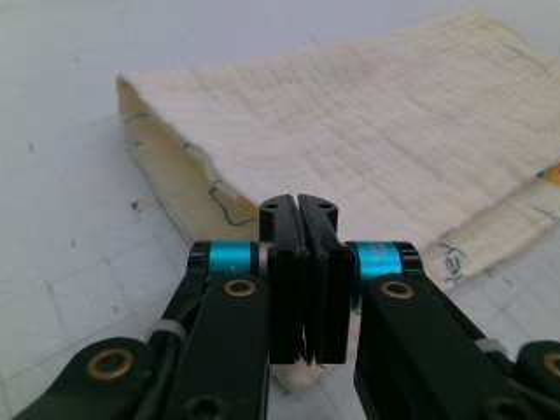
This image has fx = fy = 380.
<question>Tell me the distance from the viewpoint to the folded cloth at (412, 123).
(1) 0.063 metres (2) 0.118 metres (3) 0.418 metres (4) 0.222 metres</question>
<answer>4</answer>
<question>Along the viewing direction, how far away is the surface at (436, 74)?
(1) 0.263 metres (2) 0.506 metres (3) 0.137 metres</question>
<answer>1</answer>
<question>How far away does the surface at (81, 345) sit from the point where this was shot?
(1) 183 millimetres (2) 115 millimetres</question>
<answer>2</answer>
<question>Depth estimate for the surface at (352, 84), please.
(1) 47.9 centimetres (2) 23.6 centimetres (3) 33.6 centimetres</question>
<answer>2</answer>
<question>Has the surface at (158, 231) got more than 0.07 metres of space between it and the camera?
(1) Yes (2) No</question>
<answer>1</answer>
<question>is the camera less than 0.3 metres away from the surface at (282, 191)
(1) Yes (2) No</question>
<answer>1</answer>
